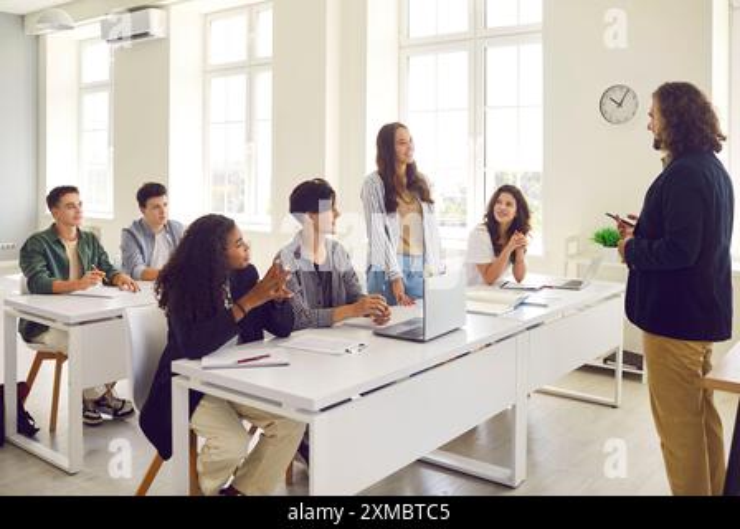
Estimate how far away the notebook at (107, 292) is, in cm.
340.8
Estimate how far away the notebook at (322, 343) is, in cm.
233.0
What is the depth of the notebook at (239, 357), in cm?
216.4
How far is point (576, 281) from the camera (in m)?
3.664
